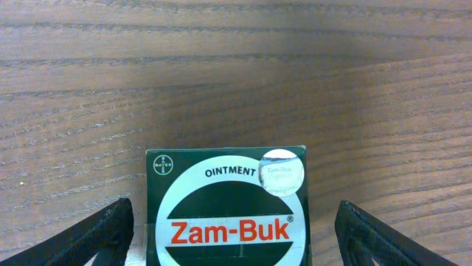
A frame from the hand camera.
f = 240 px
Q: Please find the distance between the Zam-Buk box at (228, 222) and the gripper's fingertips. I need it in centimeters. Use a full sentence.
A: From the fingertips, the distance to the Zam-Buk box at (228, 222) comes to 0.9 cm.
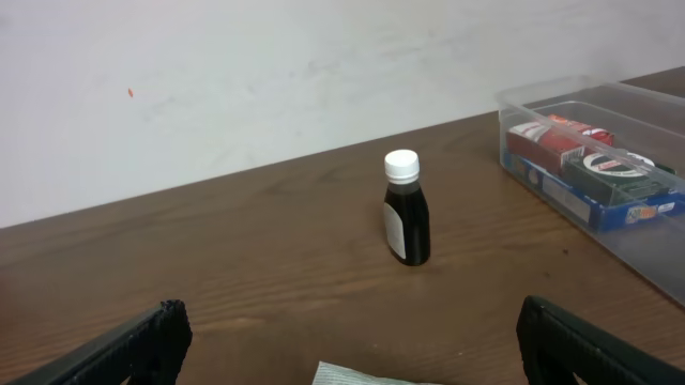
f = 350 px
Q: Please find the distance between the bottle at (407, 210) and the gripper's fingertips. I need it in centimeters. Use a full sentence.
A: From the fingertips, the distance to the bottle at (407, 210) comes to 22.6 cm.
